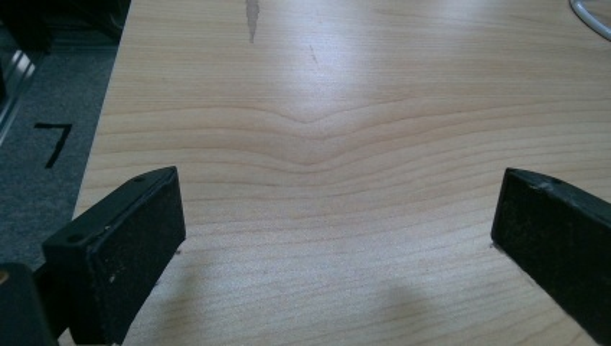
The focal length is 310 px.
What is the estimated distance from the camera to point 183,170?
0.13 m

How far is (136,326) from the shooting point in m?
0.09

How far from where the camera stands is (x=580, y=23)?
9.93 inches

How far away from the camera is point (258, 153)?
137 mm

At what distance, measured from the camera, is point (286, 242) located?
0.12 metres

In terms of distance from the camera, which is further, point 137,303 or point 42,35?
point 42,35

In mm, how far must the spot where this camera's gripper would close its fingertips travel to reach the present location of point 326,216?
19

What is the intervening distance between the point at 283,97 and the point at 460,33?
0.482ft

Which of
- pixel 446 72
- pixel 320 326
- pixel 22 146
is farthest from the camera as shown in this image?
pixel 22 146

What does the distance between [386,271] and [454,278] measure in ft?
0.09

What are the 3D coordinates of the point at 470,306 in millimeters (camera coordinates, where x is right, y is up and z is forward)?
(58, -47, 110)

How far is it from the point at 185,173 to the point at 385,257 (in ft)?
0.28

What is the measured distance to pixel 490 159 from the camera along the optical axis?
0.15 meters

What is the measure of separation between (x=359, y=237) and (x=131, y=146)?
10.1cm

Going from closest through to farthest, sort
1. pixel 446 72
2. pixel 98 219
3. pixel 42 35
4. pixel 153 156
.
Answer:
pixel 98 219
pixel 153 156
pixel 446 72
pixel 42 35

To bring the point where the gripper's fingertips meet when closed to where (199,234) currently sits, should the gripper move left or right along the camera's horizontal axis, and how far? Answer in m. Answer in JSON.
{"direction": "left", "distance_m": 0.048}

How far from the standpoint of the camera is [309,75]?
0.17 metres

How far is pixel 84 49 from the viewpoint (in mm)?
1180

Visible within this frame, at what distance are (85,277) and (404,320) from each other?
93mm

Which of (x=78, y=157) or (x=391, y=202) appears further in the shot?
(x=78, y=157)

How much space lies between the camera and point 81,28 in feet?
4.05

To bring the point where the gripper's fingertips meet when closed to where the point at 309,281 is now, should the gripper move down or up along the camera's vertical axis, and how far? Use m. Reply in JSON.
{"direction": "down", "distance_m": 0.036}

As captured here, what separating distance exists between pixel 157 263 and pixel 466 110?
16.6 centimetres

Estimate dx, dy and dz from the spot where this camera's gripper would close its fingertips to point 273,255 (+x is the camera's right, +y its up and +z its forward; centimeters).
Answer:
(-2.2, -2.8, 0.0)

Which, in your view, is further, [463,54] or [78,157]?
[78,157]

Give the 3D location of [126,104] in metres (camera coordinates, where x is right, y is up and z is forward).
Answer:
(-0.083, 0.032, 0.144)

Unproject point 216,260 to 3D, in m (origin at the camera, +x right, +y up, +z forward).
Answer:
(-0.031, -0.030, 0.109)
